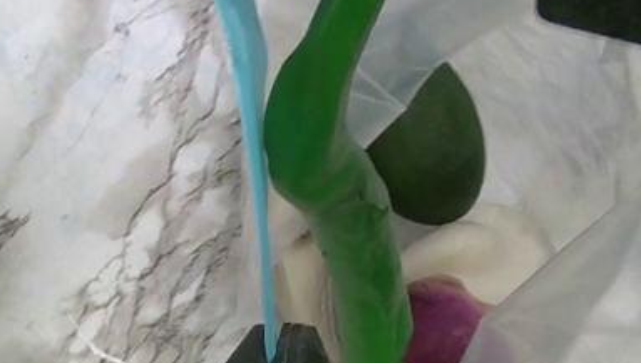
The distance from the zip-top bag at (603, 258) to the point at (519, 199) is 0.054 meters.
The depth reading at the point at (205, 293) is 0.344 meters.
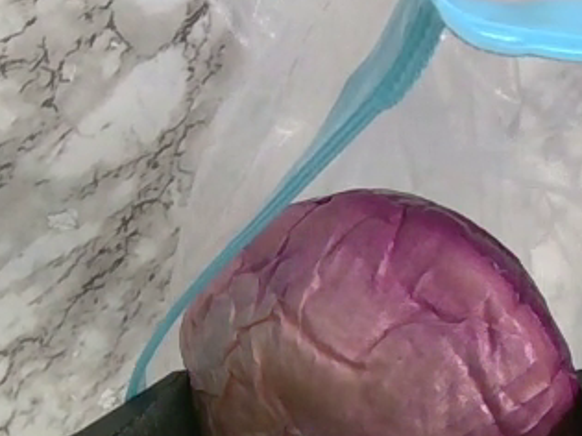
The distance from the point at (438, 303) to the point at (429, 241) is 0.011 meters.
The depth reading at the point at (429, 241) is 0.122 meters.
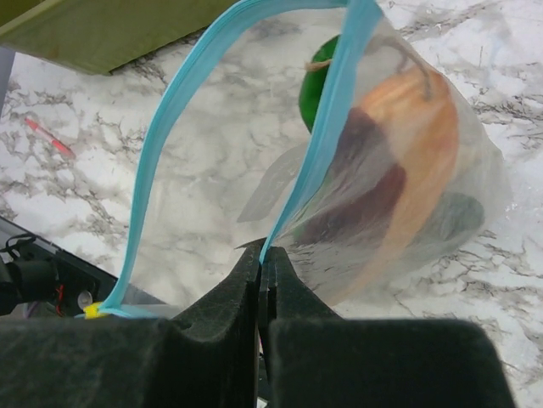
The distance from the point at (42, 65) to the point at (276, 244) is 0.675 meters.
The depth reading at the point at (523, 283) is 0.323 meters.
